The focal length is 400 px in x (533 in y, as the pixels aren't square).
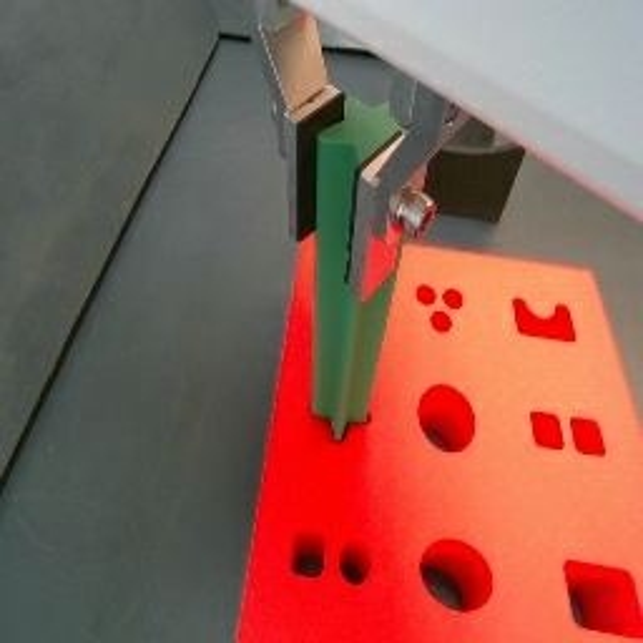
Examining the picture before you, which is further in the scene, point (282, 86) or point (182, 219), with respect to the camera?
point (182, 219)

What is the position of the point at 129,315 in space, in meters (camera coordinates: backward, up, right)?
(-0.337, 0.006, -0.159)

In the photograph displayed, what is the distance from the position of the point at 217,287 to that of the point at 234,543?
0.551 ft

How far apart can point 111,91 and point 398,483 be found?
0.392 metres

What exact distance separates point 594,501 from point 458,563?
0.265ft

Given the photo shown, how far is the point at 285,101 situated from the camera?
0.410 feet

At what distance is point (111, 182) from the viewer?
37.8 centimetres

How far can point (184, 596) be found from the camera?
0.789 feet

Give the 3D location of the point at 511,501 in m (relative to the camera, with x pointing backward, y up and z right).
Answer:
(-0.220, -0.075, 0.111)

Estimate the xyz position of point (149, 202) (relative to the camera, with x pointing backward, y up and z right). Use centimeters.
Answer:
(-40.3, 9.4, -16.9)

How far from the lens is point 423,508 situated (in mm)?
218

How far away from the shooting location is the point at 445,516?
0.217m

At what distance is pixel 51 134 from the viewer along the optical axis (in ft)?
1.106

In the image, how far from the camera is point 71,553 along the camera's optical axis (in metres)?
0.251

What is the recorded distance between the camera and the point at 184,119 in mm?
473

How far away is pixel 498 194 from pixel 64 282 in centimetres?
39.4

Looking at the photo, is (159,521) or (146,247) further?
(146,247)

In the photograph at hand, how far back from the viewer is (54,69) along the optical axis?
35.0 centimetres

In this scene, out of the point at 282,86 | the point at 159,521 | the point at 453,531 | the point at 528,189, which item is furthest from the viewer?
the point at 528,189

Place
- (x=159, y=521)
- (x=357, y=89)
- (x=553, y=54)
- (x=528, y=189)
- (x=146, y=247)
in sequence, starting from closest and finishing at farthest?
(x=553, y=54) → (x=159, y=521) → (x=146, y=247) → (x=528, y=189) → (x=357, y=89)

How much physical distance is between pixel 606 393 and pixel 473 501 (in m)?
0.112

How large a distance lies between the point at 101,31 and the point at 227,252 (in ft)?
0.727

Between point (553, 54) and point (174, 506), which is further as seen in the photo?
point (174, 506)
